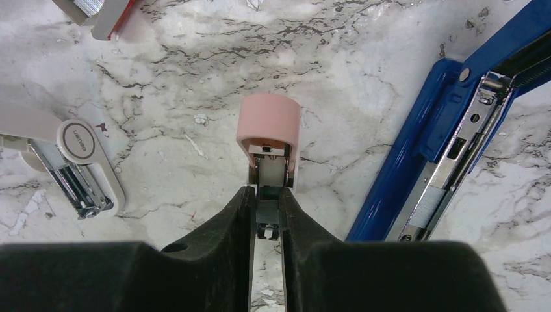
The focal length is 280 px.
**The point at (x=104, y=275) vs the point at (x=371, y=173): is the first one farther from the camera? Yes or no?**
no

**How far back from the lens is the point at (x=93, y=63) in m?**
It's about 0.155 metres away.

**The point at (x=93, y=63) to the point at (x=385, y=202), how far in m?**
I get 0.183 metres.

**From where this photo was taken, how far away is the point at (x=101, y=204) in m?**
0.172 metres, roughly.

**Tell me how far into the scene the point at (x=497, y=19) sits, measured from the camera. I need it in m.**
0.134 metres or so.

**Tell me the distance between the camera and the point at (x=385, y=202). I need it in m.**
Depth: 0.163 metres.

